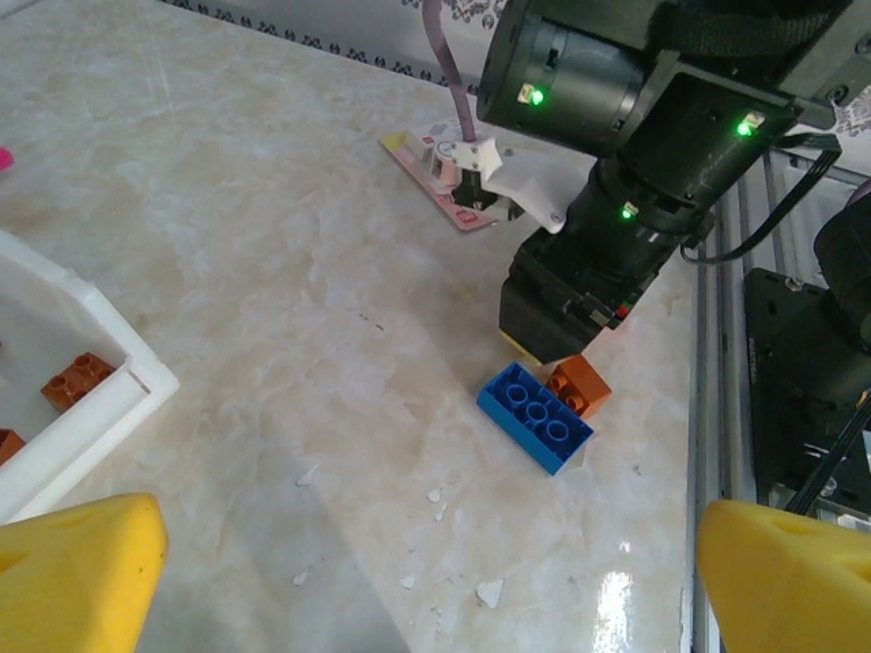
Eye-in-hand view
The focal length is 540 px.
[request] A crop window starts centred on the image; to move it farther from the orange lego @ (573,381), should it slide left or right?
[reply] left
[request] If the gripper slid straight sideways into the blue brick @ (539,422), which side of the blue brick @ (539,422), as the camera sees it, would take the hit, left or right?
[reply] left
